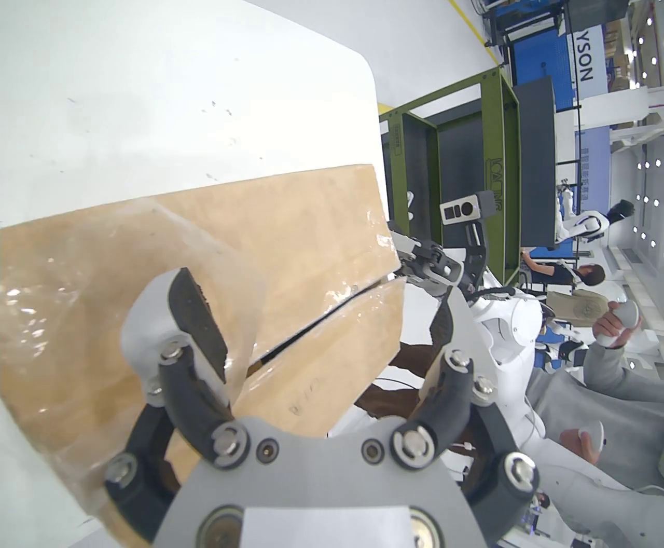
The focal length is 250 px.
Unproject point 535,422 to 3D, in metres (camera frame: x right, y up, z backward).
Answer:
(0.404, -0.278, -0.439)

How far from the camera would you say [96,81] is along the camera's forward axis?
21.9 centimetres

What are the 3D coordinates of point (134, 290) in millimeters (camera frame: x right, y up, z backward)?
(-98, -8, -125)

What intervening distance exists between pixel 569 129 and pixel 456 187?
4543mm

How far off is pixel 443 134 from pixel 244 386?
50.71 inches

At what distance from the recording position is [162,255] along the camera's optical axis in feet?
0.44

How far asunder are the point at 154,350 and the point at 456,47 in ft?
11.95

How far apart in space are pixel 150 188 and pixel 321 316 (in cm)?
23.2

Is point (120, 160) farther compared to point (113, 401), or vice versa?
point (120, 160)

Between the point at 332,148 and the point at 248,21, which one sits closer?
the point at 248,21

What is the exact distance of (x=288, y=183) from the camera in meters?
0.19

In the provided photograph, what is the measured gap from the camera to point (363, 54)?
140.7 centimetres

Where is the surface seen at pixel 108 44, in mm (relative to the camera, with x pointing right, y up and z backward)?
(-217, 234, -221)

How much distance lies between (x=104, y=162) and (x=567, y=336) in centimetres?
446.2

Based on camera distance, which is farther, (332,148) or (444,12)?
(444,12)

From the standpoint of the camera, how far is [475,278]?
0.33 metres

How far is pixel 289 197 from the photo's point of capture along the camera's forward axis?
0.19 metres

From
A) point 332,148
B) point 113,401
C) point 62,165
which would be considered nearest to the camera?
point 113,401

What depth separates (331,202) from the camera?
8.75 inches

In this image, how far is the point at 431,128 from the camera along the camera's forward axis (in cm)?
106.5

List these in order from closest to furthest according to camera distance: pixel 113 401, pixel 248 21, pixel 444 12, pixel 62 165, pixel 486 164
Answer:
1. pixel 113 401
2. pixel 62 165
3. pixel 248 21
4. pixel 486 164
5. pixel 444 12

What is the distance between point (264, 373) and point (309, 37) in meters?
0.52

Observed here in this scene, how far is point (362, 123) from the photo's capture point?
19.80 inches
